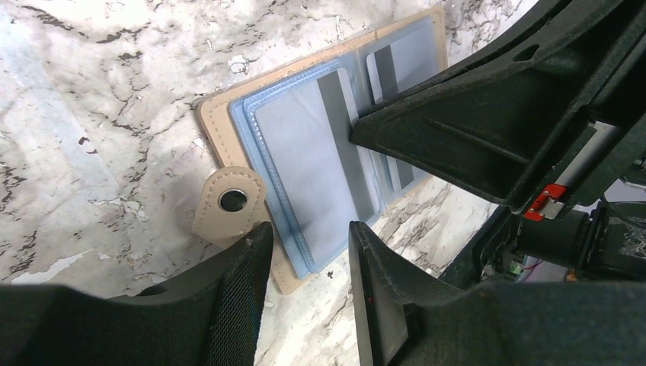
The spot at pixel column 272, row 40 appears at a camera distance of 140 mm.
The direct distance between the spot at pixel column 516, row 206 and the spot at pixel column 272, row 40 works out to 131 mm.
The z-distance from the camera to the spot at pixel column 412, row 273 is 86 mm.
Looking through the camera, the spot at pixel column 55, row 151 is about 99 mm away.
